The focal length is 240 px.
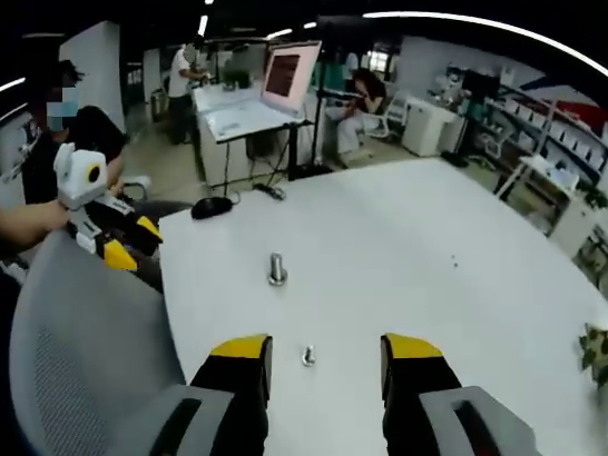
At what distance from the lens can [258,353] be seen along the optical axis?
0.08 meters

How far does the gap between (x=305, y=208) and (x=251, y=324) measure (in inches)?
13.55

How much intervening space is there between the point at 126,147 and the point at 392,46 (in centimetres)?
562.1

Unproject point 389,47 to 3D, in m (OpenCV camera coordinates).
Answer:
(1.674, -3.758, 3.575)

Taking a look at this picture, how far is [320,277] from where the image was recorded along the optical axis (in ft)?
1.46

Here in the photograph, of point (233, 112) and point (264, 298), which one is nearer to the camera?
point (264, 298)

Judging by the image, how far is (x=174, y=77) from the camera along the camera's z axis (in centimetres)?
246.5

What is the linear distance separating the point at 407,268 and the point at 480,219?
42.9 cm

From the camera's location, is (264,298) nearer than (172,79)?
Yes

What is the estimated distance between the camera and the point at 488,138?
3439mm

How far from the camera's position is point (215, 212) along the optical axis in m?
0.57

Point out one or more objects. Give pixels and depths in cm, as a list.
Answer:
- stud (275,268): 38.7 cm

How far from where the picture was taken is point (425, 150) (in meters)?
3.35

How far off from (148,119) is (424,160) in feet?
19.47

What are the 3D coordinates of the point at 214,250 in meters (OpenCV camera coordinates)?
(-0.195, 0.049, 0.486)

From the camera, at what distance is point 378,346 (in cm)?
33.4

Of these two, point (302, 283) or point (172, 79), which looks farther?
point (172, 79)

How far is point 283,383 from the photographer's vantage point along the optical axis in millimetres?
286
